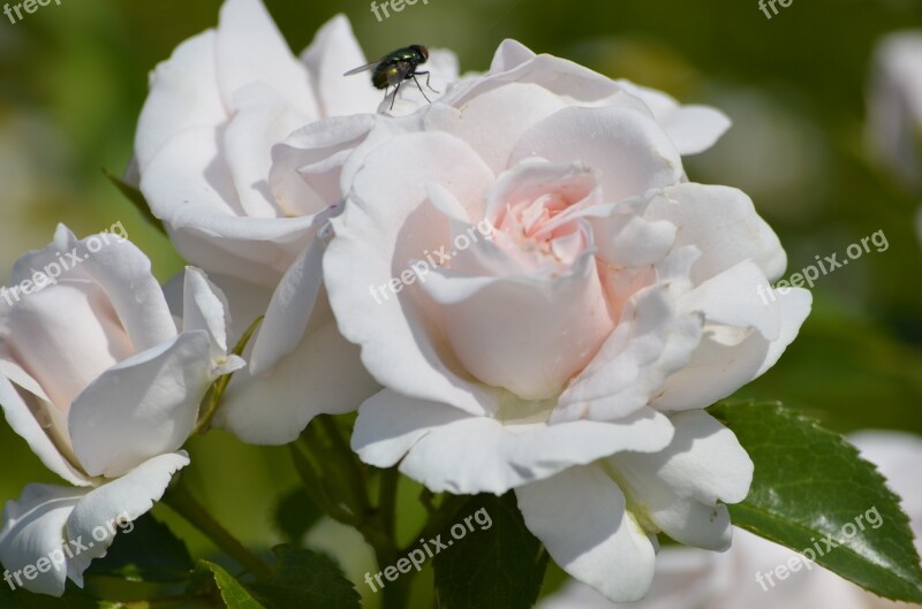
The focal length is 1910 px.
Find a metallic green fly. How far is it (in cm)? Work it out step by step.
Location: (398, 69)
Edge pixels: (344, 75), (428, 59)
Apparent span = √((428 − 344)² + (75 − 59)²) = 86 px
Actual span ≈ 1.0 cm
Depth = focal length × actual span / apparent span = 1910 × 1.0 / 86 = 22.2 cm
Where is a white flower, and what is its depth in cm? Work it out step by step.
Location: (559, 316)
Edge pixels: (430, 108), (702, 546)
Apparent span = √((702 − 430)² + (546 − 108)²) = 516 px
Actual span ≈ 5.3 cm
Depth = focal length × actual span / apparent span = 1910 × 5.3 / 516 = 19.6 cm
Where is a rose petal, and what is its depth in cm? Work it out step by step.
Location: (496, 443)
Edge pixels: (353, 441), (664, 446)
Apparent span = √((664 − 353)² + (446 − 441)²) = 311 px
Actual span ≈ 3.1 cm
Depth = focal length × actual span / apparent span = 1910 × 3.1 / 311 = 19.0 cm
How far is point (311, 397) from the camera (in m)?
0.20
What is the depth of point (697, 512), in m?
0.20
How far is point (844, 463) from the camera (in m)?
0.22
